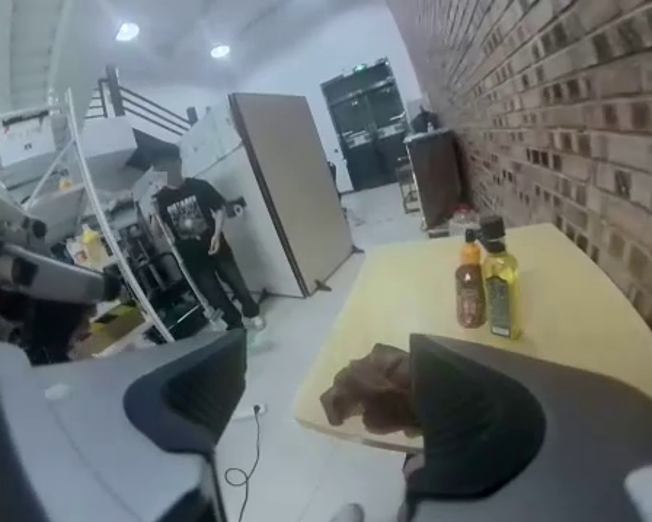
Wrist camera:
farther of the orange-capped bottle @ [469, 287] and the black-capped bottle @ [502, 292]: The orange-capped bottle.
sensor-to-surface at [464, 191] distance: 1.82 m.
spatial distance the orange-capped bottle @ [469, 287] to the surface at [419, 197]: 1.87 m.
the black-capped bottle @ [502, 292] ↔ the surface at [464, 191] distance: 2.00 m.
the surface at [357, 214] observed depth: 3.97 m.
